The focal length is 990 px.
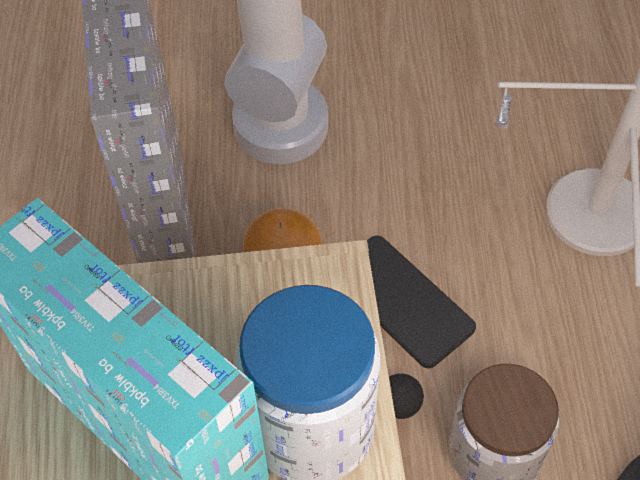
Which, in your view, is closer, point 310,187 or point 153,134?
point 153,134

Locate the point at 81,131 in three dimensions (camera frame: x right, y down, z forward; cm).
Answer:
(-27.6, -12.6, 114.3)

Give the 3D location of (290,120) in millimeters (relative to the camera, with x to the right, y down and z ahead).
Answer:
(-32, -131, 1084)

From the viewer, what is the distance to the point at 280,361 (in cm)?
58.9

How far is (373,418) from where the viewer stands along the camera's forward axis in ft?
2.15

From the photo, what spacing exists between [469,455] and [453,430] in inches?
1.26

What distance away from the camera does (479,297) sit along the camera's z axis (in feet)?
3.33

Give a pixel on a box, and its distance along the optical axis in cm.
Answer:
(123, 358), 56.3 cm

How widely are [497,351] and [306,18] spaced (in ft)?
1.30

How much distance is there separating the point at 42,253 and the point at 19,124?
0.59 meters

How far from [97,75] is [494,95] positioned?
0.54m

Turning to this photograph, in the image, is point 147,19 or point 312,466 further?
point 147,19

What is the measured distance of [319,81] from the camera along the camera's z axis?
1.18 metres

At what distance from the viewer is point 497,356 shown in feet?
3.21

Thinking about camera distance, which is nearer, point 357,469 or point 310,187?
point 357,469

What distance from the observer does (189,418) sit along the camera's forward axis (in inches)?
21.37

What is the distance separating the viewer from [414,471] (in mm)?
917

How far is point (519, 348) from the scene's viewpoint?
984 mm

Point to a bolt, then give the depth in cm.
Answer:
[504,111], 88.3 cm
